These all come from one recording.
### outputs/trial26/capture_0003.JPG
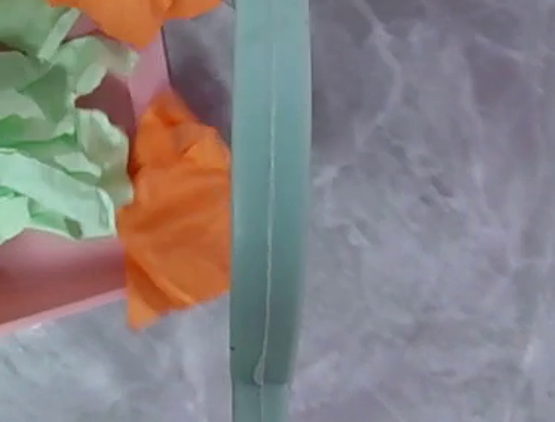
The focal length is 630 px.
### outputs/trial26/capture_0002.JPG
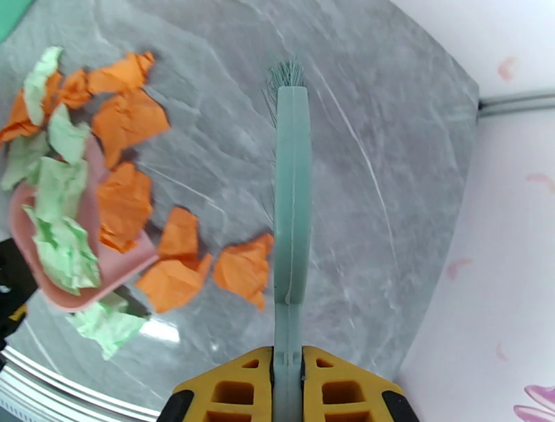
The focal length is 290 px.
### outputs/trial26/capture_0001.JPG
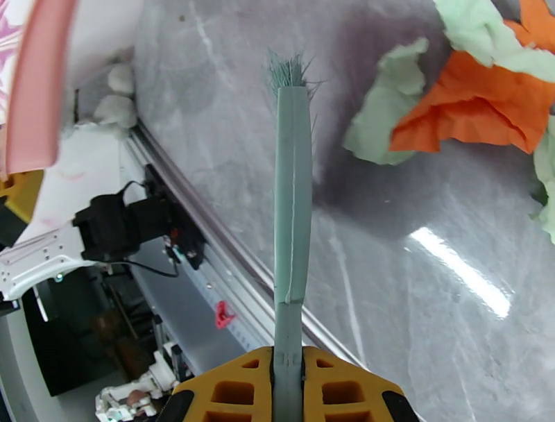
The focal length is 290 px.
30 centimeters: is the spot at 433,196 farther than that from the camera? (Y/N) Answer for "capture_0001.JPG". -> N
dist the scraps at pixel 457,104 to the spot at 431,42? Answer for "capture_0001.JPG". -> Close to 4.2 centimeters.
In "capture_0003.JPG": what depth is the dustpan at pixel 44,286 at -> It's 21.5 centimeters away.
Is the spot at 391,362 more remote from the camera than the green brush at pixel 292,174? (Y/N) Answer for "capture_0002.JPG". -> Y
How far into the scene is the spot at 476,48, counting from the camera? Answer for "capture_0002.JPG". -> I'd say 36.3 centimeters.
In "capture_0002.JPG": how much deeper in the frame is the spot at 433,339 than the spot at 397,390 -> About 39.8 centimeters.
